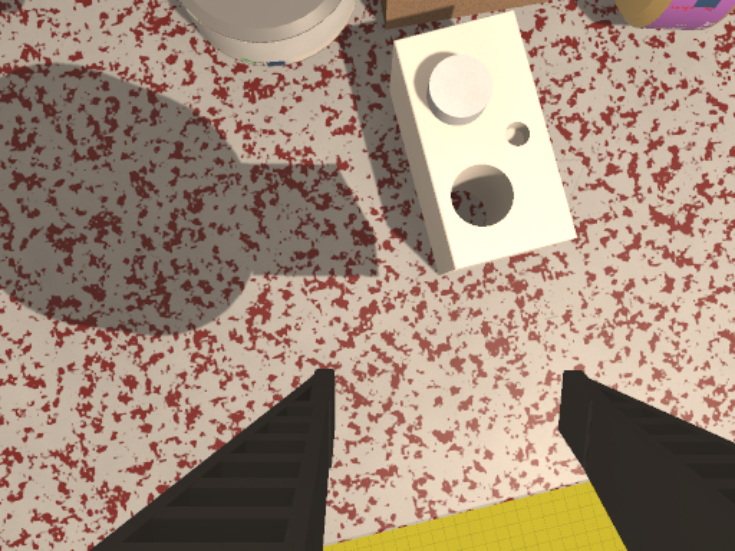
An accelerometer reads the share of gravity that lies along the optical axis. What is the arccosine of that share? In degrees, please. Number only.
3
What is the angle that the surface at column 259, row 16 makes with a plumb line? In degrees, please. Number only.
90
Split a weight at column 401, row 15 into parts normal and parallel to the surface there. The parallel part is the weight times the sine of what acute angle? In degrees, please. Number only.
90
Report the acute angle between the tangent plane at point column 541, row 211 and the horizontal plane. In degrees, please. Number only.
0
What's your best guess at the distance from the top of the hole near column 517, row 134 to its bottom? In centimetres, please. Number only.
0.9
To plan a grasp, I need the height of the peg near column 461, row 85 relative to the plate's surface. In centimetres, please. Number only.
1.1
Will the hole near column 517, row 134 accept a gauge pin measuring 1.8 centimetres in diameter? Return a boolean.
False
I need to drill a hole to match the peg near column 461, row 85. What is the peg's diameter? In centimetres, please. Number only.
2.4
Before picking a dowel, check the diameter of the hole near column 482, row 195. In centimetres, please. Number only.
2.4
